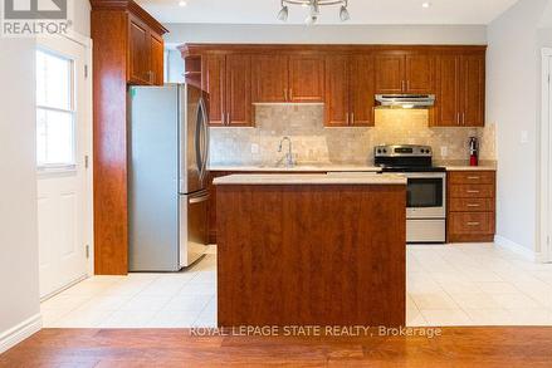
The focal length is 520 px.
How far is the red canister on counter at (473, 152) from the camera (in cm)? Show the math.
Endpoints: (473, 136), (473, 166)
True size ≈ 37.3 cm
Size in pixels = 166 − 136 = 30 px
Depth = focal length × true size ÷ size in pixels = 520 × 37.3 ÷ 30 = 646.5 cm
